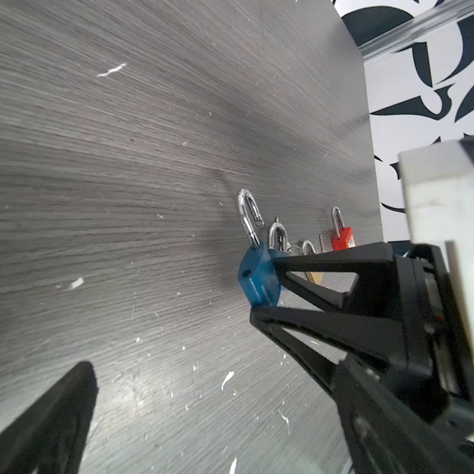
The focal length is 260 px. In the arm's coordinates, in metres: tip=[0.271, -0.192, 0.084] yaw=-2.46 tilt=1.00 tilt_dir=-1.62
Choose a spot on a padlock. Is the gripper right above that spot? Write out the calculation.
Padlock: at (257, 275)
Spot straight below the gripper: (113, 349)
Error right in the image ≈ 0.070 m
Error up in the image ≈ 0.037 m
Image right, in the arm's axes = (cos(yaw), sin(yaw)) = (cos(-2.46), sin(-2.46)) = (-0.777, -0.630)
Image up, in the arm's axes = (-sin(yaw), cos(yaw)) = (0.630, -0.777)
Move = error right × image right + error up × image up = 0.070 × (-0.777, -0.630) + 0.037 × (0.630, -0.777) = (-0.031, -0.073) m
Goal = tip + move = (0.271, -0.192) + (-0.031, -0.073) = (0.240, -0.265) m
Distance to move = √((-0.031)² + (-0.073)²) = 0.079 m
Lined up (within 0.02 m)? 0.079 ≥ 0.02, so no
